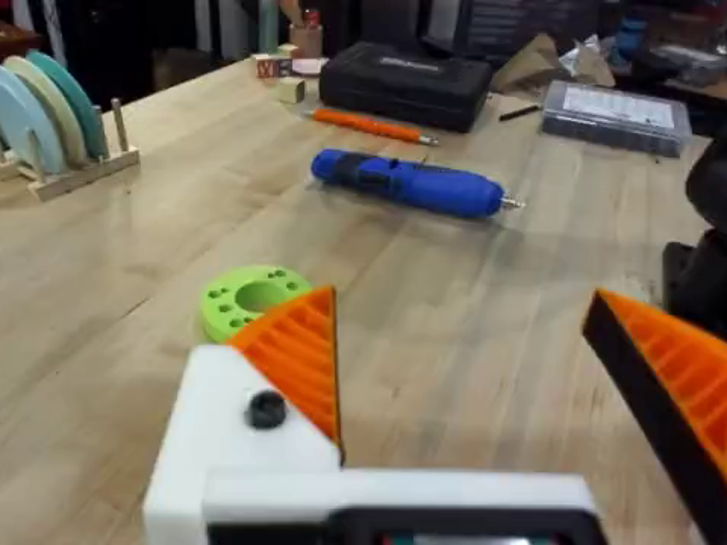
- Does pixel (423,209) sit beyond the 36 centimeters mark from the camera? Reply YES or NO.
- YES
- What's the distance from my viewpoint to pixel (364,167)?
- 59.0 centimeters
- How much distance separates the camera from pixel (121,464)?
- 31.4 centimeters
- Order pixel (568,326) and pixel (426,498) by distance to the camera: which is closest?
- Pixel (426,498)
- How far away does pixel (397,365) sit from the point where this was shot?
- 40.4 centimeters
